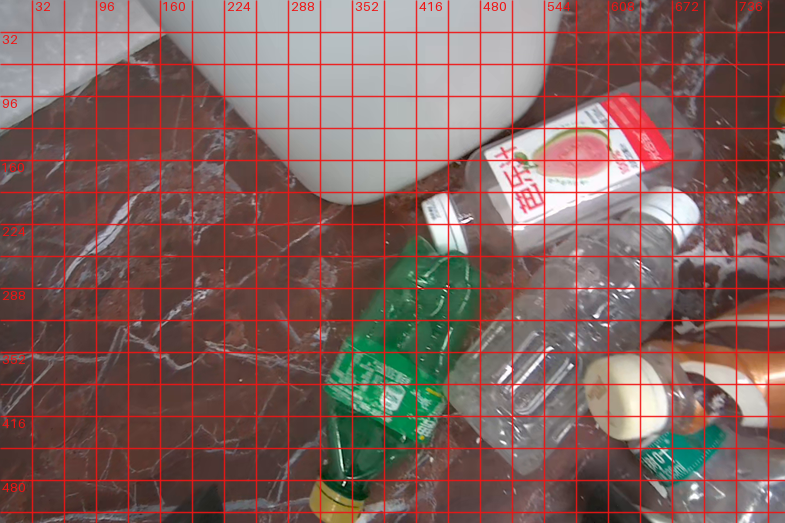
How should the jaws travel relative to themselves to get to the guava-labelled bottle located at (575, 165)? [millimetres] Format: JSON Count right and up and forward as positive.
{"right_mm": 101, "up_mm": 42, "forward_mm": 170}
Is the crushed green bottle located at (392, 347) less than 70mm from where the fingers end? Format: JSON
{"value": false}
